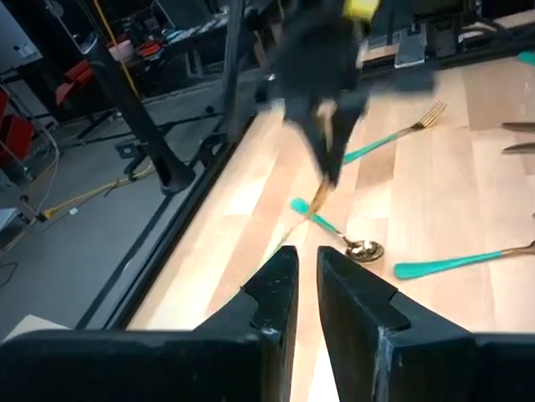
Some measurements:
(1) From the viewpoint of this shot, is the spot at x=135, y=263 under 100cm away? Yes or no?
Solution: no
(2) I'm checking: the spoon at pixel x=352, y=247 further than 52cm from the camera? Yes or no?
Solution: no
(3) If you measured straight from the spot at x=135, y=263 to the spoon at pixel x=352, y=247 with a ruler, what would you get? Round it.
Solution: about 182cm
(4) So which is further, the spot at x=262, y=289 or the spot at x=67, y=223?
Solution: the spot at x=67, y=223
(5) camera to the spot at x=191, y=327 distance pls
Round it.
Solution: about 39cm
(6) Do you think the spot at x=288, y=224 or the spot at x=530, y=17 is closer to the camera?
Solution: the spot at x=288, y=224
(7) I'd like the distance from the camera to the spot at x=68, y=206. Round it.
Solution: about 290cm
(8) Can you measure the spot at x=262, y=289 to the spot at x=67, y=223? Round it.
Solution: about 301cm
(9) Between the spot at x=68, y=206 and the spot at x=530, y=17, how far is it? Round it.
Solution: about 310cm
